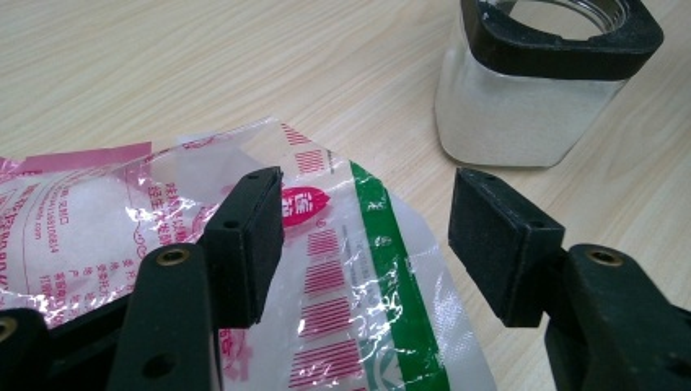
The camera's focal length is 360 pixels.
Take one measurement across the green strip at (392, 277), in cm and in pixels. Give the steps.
True span ~ 1.0 cm
Endpoints: (380, 282), (411, 272)
Span in the image = sqrt((411 - 380)**2 + (282 - 272)**2) = 33 px
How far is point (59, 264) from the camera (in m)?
0.134
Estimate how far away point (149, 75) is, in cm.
25.1
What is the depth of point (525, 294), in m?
0.079
